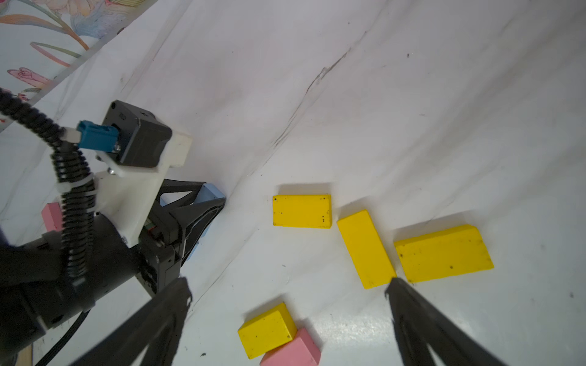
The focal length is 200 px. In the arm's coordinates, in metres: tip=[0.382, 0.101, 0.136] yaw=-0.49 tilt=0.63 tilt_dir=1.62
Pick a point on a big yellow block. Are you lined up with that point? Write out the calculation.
Big yellow block: pixel (271, 329)
Spot straight below the gripper: (330, 237)
Error right in the picture ≈ -0.060 m
Error up in the picture ≈ -0.092 m
Picture right, in the arm's axes = (cos(yaw), sin(yaw)) = (cos(-0.49), sin(-0.49)) = (0.882, -0.471)
Picture up, in the arm's axes = (-sin(yaw), cos(yaw)) = (0.471, 0.882)
Move = error right × picture right + error up × picture up = -0.060 × (0.882, -0.471) + (-0.092) × (0.471, 0.882) = (-0.096, -0.053) m
Target = tip + move = (0.382, 0.101) + (-0.096, -0.053) = (0.286, 0.048) m
Distance to move = √((-0.096)² + (-0.053)²) = 0.110 m
Lined up (within 0.02 m)? 0.110 ≥ 0.02, so no
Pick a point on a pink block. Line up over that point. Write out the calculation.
Pink block: pixel (300, 352)
Spot straight below the gripper: (330, 237)
Error right in the picture ≈ -0.029 m
Error up in the picture ≈ -0.106 m
Picture right, in the arm's axes = (cos(yaw), sin(yaw)) = (cos(-0.49), sin(-0.49)) = (0.882, -0.471)
Picture up, in the arm's axes = (-sin(yaw), cos(yaw)) = (0.471, 0.882)
Move = error right × picture right + error up × picture up = -0.029 × (0.882, -0.471) + (-0.106) × (0.471, 0.882) = (-0.076, -0.080) m
Target = tip + move = (0.382, 0.101) + (-0.076, -0.080) = (0.306, 0.021) m
Distance to move = √((-0.076)² + (-0.080)²) = 0.110 m
Lined up before moving (within 0.02 m)? 0.110 ≥ 0.02, so no
